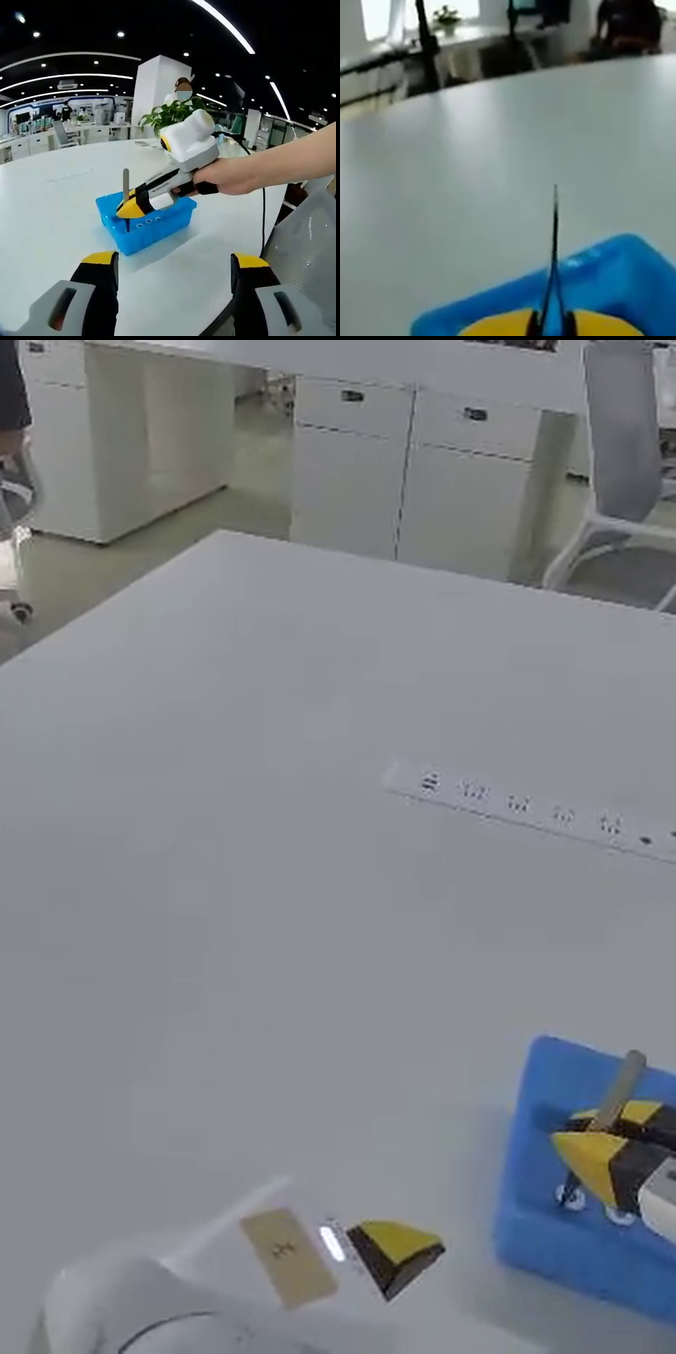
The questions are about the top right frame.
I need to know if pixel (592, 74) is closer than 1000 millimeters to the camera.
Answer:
yes
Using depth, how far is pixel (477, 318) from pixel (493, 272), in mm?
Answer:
about 83 millimeters
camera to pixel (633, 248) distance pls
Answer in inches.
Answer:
about 5.7 inches
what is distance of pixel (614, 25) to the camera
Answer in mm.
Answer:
about 1895 millimeters
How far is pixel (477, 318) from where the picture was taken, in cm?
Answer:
about 13.0 centimeters
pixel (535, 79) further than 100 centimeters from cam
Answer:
no
